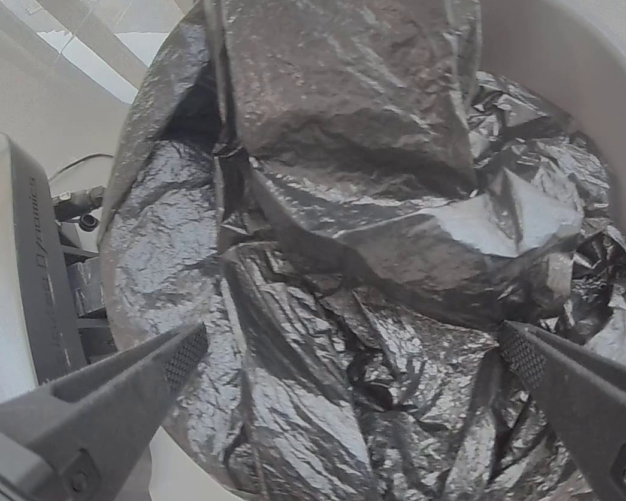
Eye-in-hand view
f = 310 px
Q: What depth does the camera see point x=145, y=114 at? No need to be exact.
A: Approximately 12 cm.
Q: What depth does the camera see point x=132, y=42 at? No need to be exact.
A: Approximately 48 cm.
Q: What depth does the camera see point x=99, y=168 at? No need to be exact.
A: Approximately 44 cm.
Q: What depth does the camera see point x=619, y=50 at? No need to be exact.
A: Approximately 7 cm.
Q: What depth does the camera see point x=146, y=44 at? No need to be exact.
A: Approximately 47 cm.
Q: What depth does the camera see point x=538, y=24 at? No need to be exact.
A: Approximately 9 cm.
